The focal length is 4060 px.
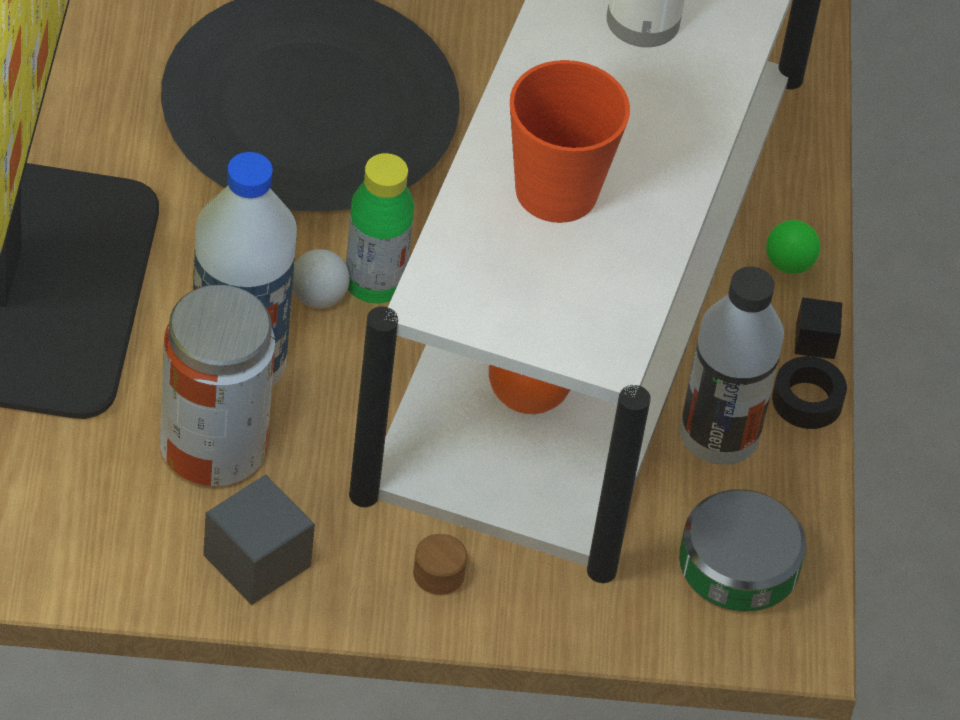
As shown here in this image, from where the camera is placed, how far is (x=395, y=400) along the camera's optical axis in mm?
2888

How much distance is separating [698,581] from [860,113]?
1.33 m

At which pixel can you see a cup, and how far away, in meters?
(565, 137), 2.758 meters

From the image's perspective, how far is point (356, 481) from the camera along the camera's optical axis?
280.8 cm

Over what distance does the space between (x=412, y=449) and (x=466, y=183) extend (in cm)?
20.7

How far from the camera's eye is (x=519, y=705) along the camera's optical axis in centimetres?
357.9

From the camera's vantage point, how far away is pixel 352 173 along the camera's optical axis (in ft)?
9.86

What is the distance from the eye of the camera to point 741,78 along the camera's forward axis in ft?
9.31

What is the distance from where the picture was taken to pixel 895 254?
3.94 m

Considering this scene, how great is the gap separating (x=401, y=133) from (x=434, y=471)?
31.7 centimetres

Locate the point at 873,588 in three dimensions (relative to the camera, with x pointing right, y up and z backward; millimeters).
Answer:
(358, -208, -3690)

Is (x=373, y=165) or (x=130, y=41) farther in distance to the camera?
(x=130, y=41)

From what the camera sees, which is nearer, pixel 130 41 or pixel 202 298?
pixel 202 298

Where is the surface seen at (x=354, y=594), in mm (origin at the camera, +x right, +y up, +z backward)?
(-86, -161, -2783)

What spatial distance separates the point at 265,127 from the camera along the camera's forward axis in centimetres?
303.0

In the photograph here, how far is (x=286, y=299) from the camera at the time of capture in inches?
111.05

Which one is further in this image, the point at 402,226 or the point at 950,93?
the point at 950,93

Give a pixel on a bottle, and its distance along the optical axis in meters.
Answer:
(380,230), 2.876 meters

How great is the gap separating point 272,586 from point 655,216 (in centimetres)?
36.3
